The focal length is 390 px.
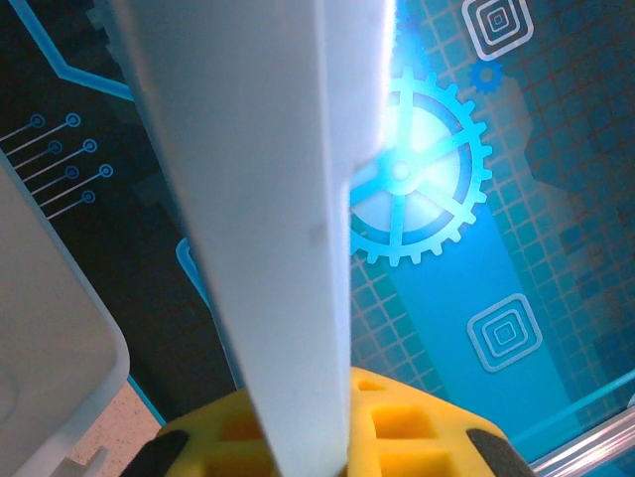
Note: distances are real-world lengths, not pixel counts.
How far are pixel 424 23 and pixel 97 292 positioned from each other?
0.595 meters

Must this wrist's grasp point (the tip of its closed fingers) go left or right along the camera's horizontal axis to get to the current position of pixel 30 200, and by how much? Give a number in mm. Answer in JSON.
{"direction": "left", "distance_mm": 191}

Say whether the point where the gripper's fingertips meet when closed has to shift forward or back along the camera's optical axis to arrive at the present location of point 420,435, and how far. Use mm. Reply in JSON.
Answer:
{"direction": "back", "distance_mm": 23}

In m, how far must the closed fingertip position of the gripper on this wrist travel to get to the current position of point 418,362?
0.593

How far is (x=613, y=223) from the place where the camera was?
0.638m

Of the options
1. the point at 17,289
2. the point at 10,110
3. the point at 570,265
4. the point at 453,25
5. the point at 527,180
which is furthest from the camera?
the point at 570,265

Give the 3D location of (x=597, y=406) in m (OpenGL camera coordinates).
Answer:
(0.513, -0.302, -0.707)

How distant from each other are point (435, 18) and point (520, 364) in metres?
0.571

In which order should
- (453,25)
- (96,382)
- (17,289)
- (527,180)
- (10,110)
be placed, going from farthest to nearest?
(527,180) → (453,25) → (10,110) → (17,289) → (96,382)

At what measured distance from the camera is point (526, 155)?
0.595 meters

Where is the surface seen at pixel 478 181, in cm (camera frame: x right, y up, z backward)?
(24.5, 9.4, -59.4)

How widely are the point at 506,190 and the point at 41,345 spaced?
609 millimetres

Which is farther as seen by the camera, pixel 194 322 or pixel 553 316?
pixel 553 316

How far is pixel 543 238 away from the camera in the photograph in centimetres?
62.7

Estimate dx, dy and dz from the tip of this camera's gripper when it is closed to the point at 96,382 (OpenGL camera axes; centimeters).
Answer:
(-13.2, -4.8, -13.4)

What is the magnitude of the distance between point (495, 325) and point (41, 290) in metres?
0.629

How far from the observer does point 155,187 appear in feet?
1.741

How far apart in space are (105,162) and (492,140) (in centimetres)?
55.4

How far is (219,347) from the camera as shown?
0.587m

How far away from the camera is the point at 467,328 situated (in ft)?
2.102

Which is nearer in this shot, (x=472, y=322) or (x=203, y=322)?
(x=203, y=322)

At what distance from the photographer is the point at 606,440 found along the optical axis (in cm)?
68.6

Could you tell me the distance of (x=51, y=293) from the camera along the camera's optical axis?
0.822 ft

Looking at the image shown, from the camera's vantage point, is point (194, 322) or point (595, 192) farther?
point (595, 192)

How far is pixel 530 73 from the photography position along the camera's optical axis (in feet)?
1.872

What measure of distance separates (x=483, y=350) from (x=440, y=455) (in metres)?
0.667

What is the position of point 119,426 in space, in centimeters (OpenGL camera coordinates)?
(-24.7, -22.8, -47.5)
